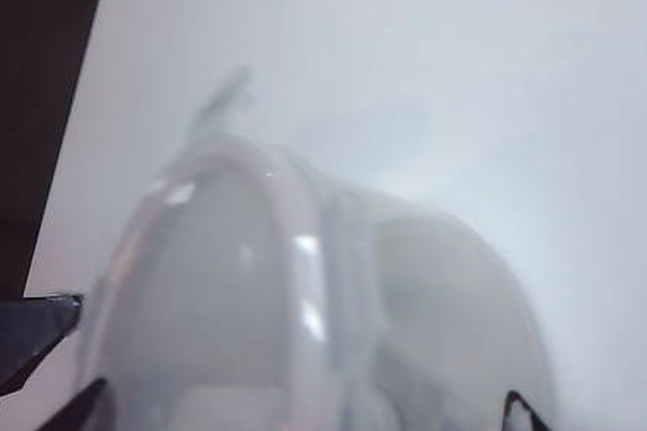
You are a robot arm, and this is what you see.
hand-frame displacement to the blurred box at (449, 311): 1.3 inches right / 3.3 inches down / 3.7 inches forward.
